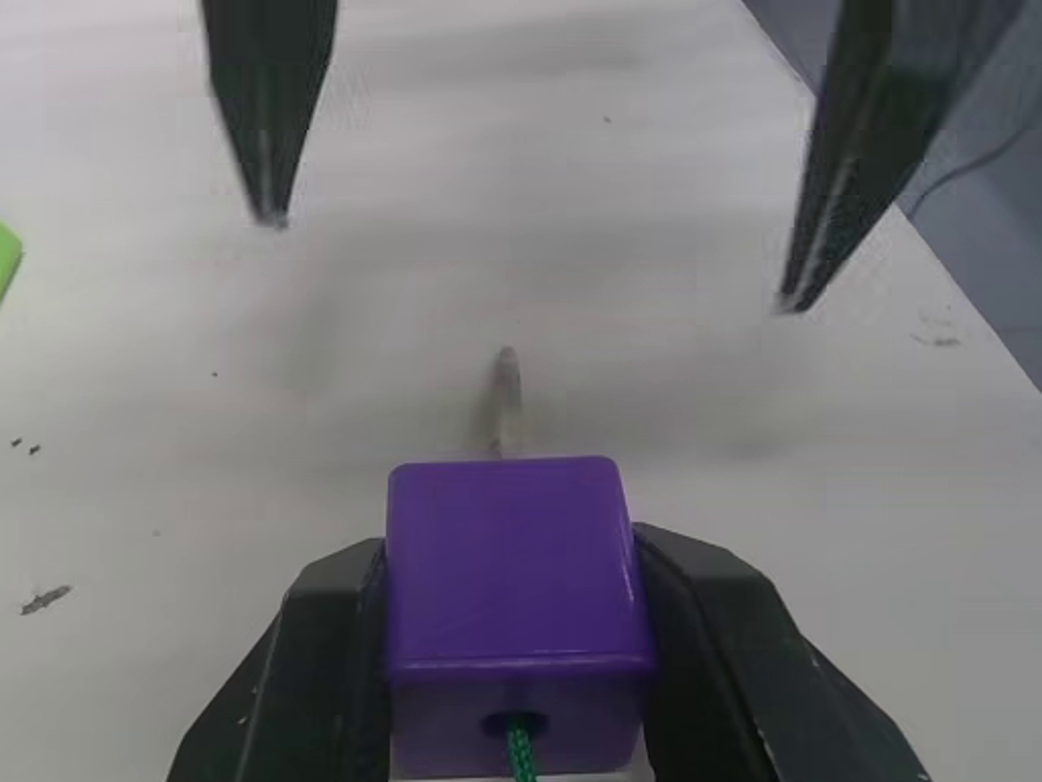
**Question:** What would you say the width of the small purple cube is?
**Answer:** Approximately 2.7 cm.

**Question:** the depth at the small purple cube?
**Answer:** Approximately 8.4 cm.

